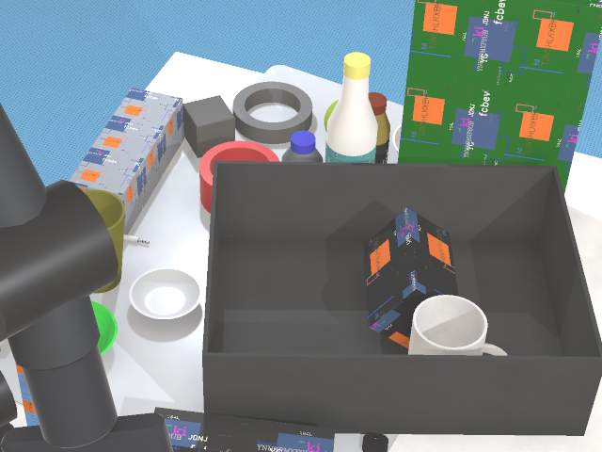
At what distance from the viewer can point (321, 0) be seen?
3446mm

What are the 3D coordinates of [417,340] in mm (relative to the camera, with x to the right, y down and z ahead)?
(120, 118, 1284)

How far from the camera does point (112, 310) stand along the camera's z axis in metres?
1.429

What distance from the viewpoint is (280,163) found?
1445mm

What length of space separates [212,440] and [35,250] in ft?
1.584

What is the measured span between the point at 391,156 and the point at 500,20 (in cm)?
32.3

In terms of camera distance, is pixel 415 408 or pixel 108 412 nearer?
pixel 108 412

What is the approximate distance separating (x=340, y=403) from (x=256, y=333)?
0.555ft

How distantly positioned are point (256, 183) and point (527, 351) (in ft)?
1.202

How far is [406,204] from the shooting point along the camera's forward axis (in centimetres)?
148.9

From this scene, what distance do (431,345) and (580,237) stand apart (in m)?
0.369

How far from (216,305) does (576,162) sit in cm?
54.1

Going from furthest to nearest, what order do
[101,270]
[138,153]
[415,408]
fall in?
[138,153], [415,408], [101,270]

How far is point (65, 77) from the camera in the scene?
10.318 feet

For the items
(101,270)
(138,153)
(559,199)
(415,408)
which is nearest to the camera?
(101,270)

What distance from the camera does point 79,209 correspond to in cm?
84.3

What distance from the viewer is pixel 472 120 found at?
1.471 metres

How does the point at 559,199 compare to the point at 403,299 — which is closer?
the point at 403,299

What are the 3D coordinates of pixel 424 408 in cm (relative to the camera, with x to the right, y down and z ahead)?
(12.7, 18.7, 128.3)

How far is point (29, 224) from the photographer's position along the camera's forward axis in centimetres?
82.6

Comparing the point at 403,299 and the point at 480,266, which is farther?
the point at 480,266

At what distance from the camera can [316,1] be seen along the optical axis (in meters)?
3.442

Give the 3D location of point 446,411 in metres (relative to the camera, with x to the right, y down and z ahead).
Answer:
(0.150, 0.192, 1.287)
